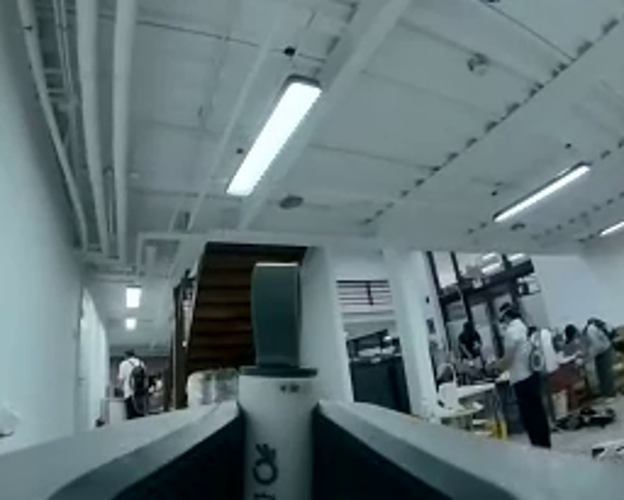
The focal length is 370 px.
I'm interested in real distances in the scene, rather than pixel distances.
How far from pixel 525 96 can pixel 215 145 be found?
2472 mm

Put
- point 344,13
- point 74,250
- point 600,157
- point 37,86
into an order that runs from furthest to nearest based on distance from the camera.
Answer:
point 600,157
point 74,250
point 344,13
point 37,86

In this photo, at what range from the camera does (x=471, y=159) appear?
338.9 centimetres

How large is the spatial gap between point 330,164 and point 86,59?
218.6 cm

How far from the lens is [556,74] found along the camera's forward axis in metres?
2.38

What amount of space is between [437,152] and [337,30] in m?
1.75

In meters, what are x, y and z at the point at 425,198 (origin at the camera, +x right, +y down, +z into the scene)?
(1.282, -0.567, 4.078)

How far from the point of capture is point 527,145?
3274 mm

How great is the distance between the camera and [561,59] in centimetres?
223.1

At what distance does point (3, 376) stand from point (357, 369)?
3.44m

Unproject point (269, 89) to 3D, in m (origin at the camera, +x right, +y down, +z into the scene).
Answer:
(-0.263, -1.024, 2.203)

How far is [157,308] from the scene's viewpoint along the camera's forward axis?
15.248 feet

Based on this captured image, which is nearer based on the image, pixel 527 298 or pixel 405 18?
pixel 405 18

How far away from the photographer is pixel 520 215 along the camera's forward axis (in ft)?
15.21

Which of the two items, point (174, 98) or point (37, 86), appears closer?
point (37, 86)

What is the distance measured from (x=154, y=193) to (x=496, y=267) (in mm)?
4776

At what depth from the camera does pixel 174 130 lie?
2409mm

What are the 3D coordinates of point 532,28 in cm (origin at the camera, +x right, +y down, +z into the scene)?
(141.9, -136.5, 193.6)

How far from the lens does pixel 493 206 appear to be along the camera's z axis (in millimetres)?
4437

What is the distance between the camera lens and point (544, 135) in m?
3.12

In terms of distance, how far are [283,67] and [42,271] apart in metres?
2.09

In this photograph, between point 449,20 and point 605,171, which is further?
point 605,171

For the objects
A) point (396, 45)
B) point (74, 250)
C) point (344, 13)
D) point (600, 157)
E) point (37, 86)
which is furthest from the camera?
point (600, 157)
